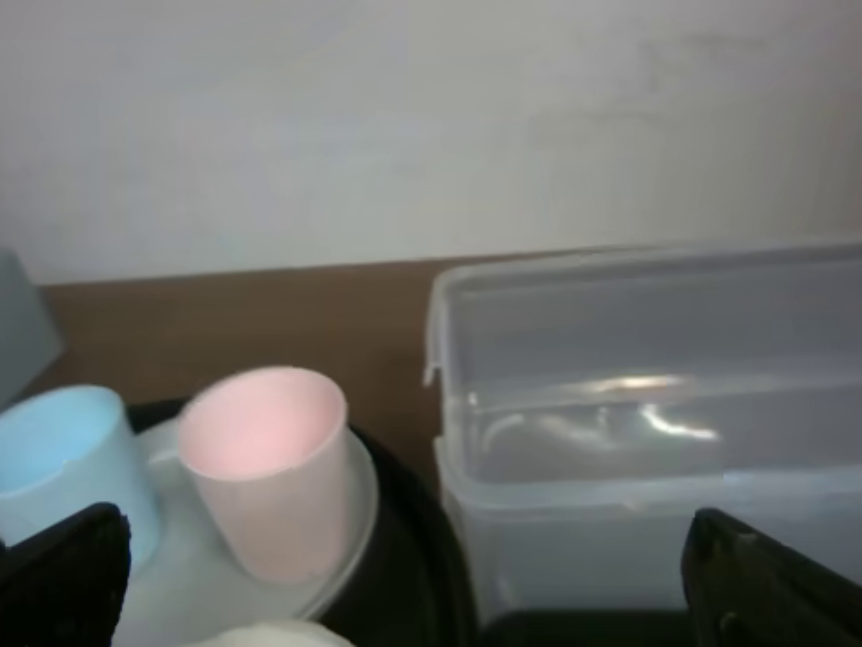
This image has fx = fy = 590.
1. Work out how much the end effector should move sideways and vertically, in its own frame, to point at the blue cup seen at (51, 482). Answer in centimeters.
left: 14.9 cm and down: 9.2 cm
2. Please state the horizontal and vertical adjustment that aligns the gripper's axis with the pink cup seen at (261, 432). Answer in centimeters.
left: 7.4 cm and down: 10.5 cm
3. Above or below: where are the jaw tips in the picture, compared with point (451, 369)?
below
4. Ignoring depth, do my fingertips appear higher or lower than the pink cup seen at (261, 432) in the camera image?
lower
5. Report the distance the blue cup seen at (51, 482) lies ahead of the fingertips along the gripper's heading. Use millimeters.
121 mm
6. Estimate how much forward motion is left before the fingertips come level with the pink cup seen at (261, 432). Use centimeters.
17.8 cm
